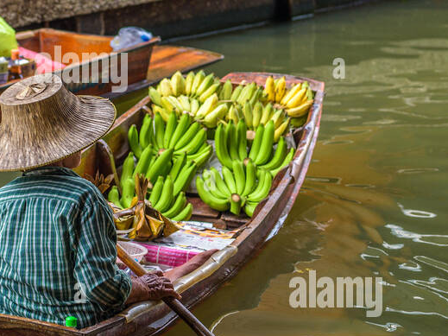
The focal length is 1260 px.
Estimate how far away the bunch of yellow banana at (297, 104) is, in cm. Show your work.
Edges: (297, 81), (297, 128)
Real size ≈ 29.1 cm
Size in pixels = 128 - 81 = 47 px
Distance = focal length * real size / size in pixels = 1260 * 29.1 / 47 = 780.1 cm
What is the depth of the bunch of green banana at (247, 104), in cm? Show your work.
Edges: (223, 81), (274, 110)
Real size ≈ 36.6 cm
Size in pixels = sqrt((274 - 223)^2 + (110 - 81)^2) = 59 px
Distance = focal length * real size / size in pixels = 1260 * 36.6 / 59 = 781.6 cm
